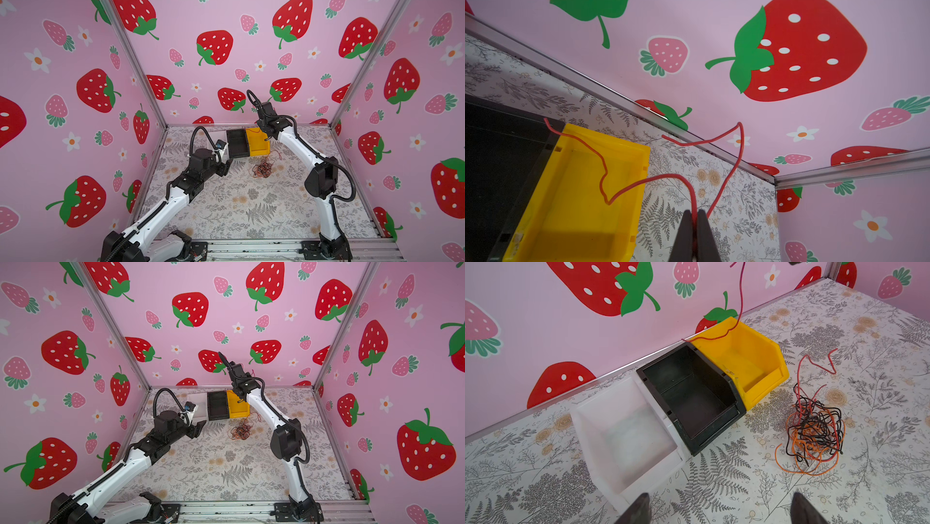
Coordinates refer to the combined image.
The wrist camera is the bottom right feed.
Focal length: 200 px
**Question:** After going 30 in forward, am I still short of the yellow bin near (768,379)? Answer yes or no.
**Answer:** No.

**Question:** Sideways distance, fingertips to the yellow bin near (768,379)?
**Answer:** 96 mm right to line up with the yellow bin near (768,379).

